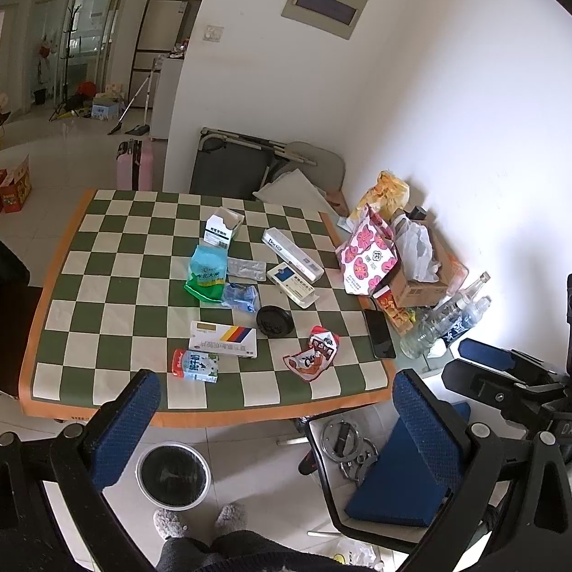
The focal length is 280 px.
To slide the round trash bin at (174, 476) to the horizontal centre of the photo, which way should it move, left or right?
Right.
If the gripper is at the image centre, which way, left or right, must it move in the image to reach the black phone?
Right.
If the image were rotated 90 degrees clockwise, would the black phone be below or above the black lid?
Below.
